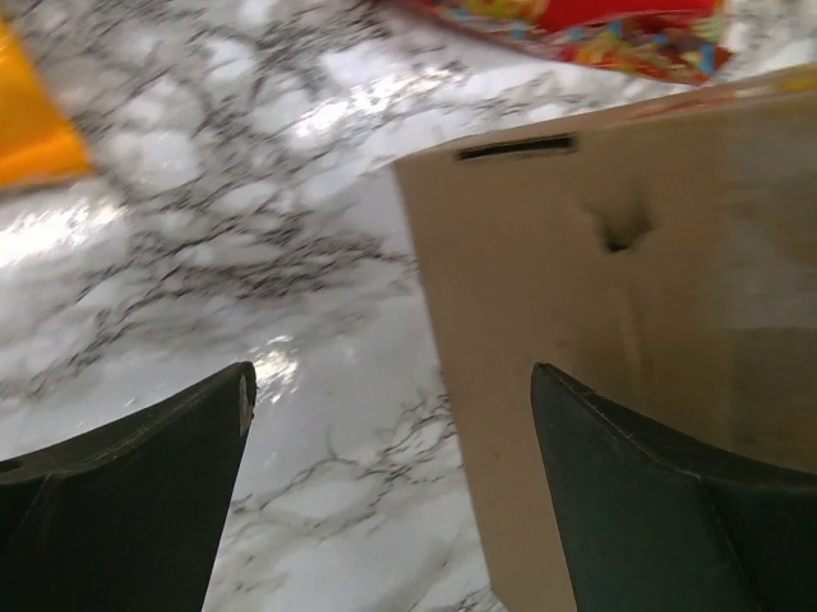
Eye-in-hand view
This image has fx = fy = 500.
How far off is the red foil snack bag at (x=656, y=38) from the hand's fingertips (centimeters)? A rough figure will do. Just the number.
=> 21
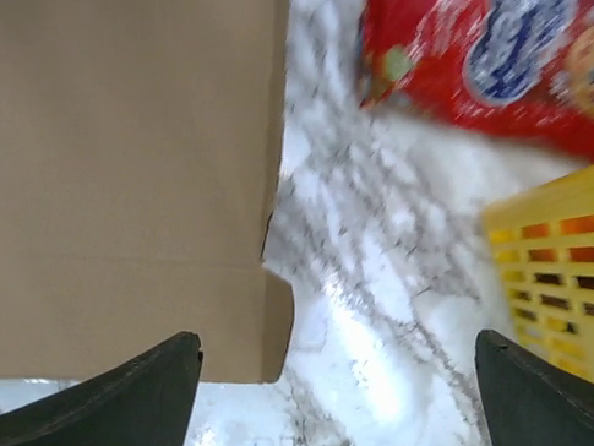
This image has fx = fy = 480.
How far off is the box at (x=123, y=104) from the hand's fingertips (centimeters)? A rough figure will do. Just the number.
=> 19
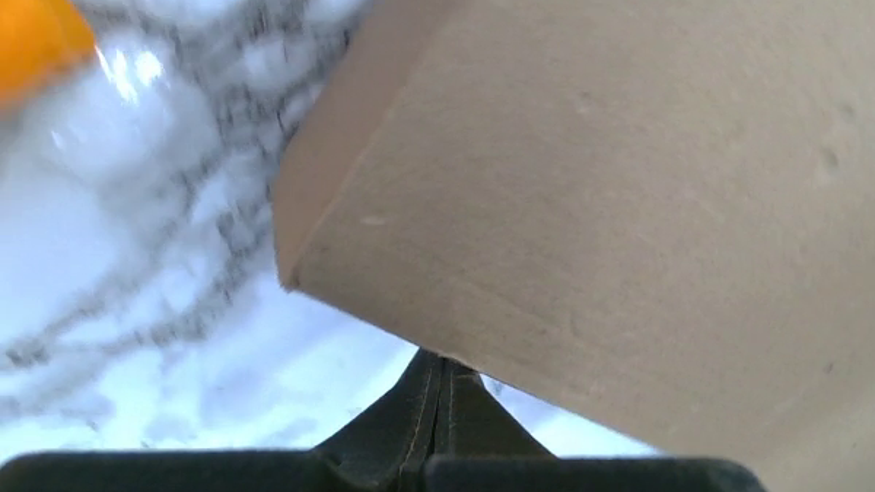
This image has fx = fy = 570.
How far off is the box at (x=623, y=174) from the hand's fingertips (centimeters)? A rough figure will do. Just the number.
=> 7
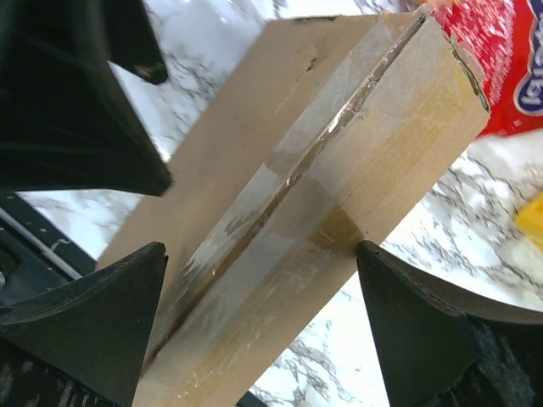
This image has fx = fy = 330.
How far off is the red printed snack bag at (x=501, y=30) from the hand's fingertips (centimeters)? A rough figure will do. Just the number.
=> 24
